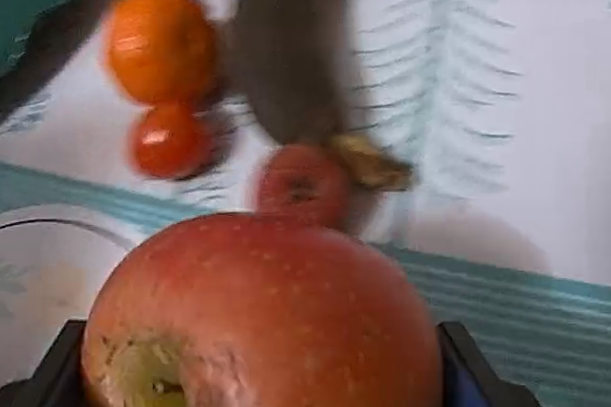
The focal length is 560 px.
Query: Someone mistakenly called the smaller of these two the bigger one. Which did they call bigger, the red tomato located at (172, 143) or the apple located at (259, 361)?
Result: the red tomato
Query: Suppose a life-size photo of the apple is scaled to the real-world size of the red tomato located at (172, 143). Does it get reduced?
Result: yes
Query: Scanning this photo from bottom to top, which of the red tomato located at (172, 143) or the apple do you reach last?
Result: the red tomato
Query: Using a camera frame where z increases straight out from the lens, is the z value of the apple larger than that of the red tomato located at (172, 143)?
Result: no
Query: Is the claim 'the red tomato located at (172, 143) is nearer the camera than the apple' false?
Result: yes
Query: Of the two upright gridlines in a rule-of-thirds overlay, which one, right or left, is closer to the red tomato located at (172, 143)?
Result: left
